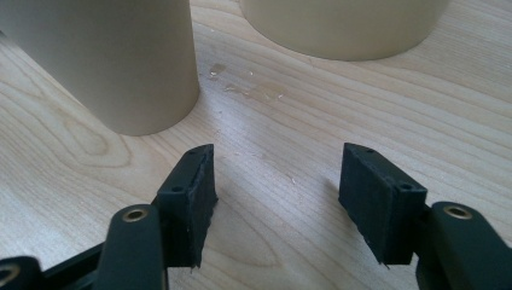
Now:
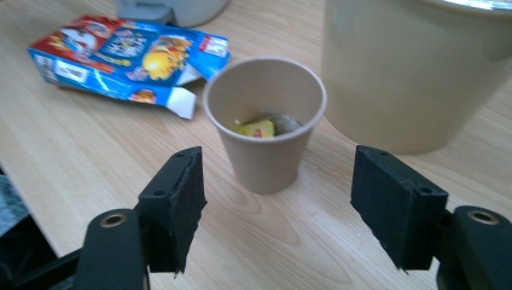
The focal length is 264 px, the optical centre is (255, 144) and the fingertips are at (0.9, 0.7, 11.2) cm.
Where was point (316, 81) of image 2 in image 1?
out of view
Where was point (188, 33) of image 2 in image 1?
out of view
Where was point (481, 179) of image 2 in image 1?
[472, 83]
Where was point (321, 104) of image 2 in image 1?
out of view
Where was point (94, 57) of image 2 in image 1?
out of view
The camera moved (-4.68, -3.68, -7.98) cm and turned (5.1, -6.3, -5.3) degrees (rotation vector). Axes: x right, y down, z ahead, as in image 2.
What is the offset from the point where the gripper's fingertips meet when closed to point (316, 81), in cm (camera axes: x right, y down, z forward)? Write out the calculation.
Match in image 1: out of view, so can't triangulate
Depth by eye ~ 16.4 cm
Right of the camera = (x - centre x) * depth / focal length = (316 - 255) * 16.4 / 264 = 3.8 cm
Down from the camera = (y - centre y) * depth / focal length = (81 - 144) * 16.4 / 264 = -3.9 cm
From the fingertips = (right, down, depth) - fingertips = (3.8, -3.9, 16.4) - (0.9, 0.7, 11.2) = (2.9, -4.6, 5.2) cm
Between the fingers? no
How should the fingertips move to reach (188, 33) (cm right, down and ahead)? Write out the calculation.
Match in image 1: out of view, so can't triangulate
Depth by eye ~ 29.9 cm
Right of the camera = (x - centre x) * depth / focal length = (188 - 255) * 29.9 / 264 = -7.6 cm
Down from the camera = (y - centre y) * depth / focal length = (33 - 144) * 29.9 / 264 = -12.6 cm
From the fingertips = (right, down, depth) - fingertips = (-7.6, -12.6, 29.9) - (0.9, 0.7, 11.2) = (-8.5, -13.3, 18.7) cm
Between the fingers? no
